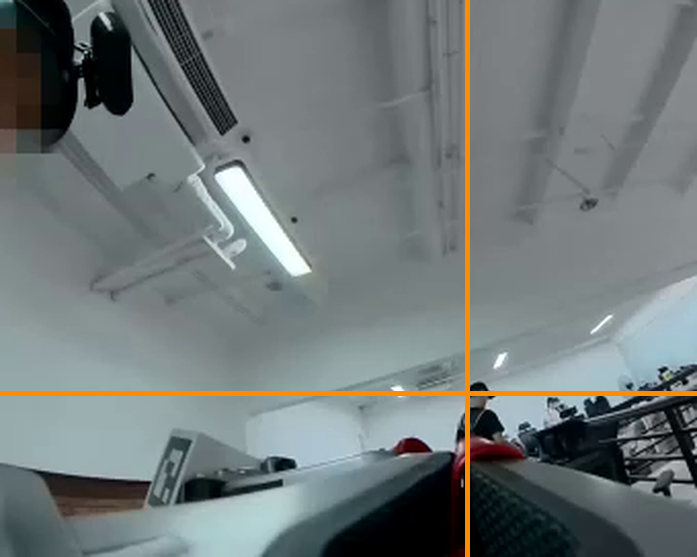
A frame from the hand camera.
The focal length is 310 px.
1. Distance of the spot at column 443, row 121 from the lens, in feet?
approximately 7.7 ft
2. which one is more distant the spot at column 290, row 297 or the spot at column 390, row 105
the spot at column 290, row 297
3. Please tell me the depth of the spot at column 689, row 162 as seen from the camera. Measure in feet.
approximately 9.5 ft
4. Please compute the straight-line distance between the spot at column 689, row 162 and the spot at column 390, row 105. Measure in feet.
approximately 16.7 ft
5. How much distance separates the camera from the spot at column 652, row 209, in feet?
approximately 10.9 ft
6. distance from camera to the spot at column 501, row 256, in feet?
approximately 12.3 ft
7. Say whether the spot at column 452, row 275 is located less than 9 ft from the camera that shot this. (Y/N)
N
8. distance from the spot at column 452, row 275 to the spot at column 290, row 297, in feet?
approximately 6.9 ft
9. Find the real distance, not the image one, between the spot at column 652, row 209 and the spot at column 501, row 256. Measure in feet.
approximately 9.5 ft
